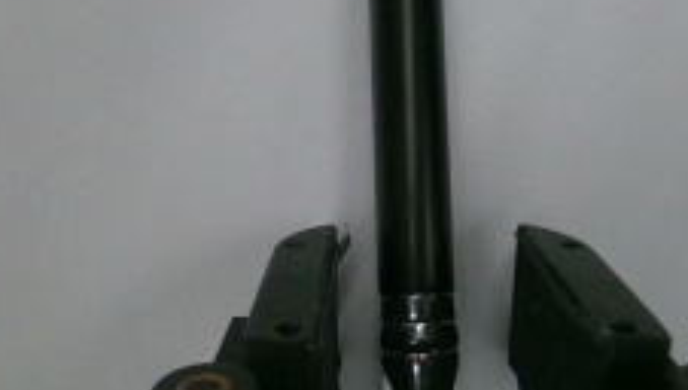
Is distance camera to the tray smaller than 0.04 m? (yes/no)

tray not visible

Find the depth of the black pen. Give it in m. Round it.

~0.09 m

